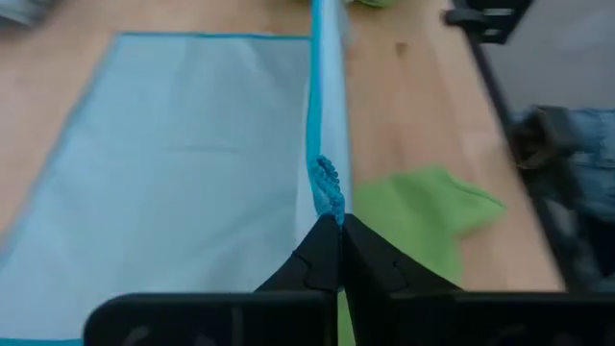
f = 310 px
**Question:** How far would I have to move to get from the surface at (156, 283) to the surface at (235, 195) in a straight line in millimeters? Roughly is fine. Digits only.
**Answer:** 95

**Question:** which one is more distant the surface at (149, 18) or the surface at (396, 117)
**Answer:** surface at (149, 18)

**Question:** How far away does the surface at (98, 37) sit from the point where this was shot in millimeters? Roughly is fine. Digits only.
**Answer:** 392

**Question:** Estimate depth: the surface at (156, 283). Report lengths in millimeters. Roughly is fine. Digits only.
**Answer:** 247

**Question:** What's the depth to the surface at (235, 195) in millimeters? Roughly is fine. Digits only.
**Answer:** 285

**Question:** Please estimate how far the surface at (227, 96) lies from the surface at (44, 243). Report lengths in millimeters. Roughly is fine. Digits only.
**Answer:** 214

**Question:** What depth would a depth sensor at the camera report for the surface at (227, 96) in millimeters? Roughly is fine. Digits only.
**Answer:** 344

